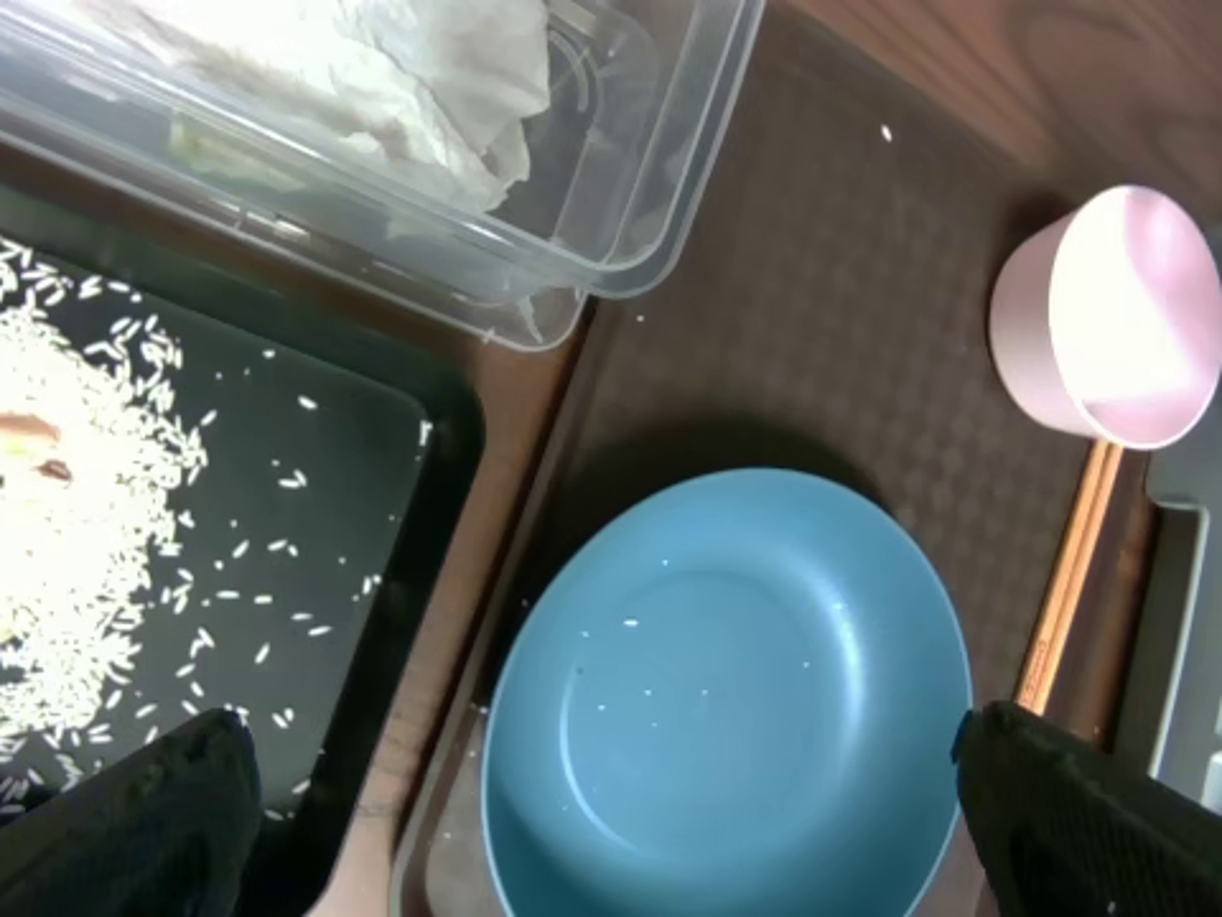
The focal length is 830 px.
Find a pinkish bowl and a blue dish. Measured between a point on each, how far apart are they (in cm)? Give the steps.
Pinkish bowl: pixel (1108, 294), depth: about 41.0 cm
Blue dish: pixel (734, 696), depth: about 33.9 cm
Offset across the image: about 26.8 cm
Depth offset = 41.0 - 33.9 = 7.1 cm
Distance = sqrt(offset across the image^2 + depth offset^2) = sqrt(26.8^2 + 7.1^2) = 27.7 cm
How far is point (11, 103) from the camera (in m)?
0.25
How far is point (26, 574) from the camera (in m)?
0.25
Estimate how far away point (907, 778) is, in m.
0.34
